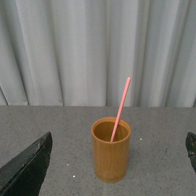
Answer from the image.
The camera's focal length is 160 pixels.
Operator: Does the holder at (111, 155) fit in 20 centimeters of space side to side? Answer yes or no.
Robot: Yes.
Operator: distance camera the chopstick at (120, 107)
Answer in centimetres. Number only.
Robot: 36.0
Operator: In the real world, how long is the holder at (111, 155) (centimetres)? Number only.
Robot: 14.9
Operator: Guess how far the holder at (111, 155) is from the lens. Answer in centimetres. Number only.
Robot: 32.4
